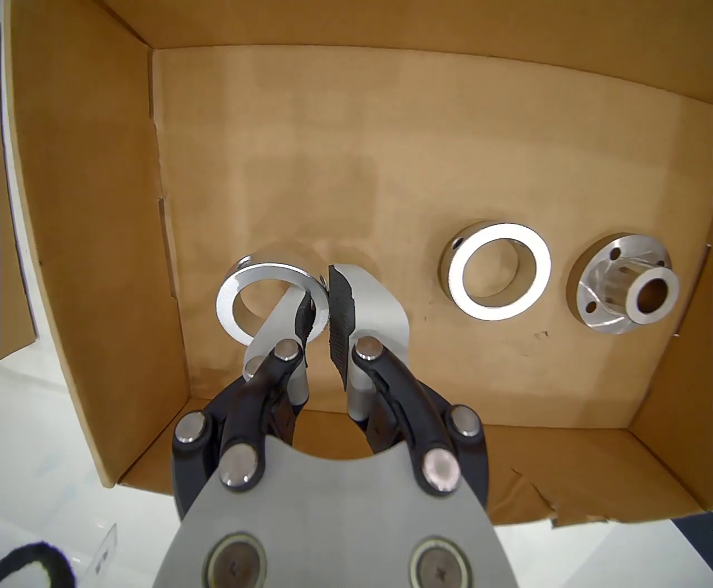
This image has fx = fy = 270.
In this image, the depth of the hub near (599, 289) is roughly 13.0 cm.
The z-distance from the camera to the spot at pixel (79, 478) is 22.4 cm.
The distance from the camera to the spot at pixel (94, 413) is 11.4 cm.
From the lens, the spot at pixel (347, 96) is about 12.2 cm away.
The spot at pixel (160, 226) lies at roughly 14.5 cm from the camera.
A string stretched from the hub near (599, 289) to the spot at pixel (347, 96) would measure 16.1 cm.
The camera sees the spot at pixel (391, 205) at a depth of 13.5 cm.
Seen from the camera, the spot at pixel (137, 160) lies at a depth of 12.5 cm.
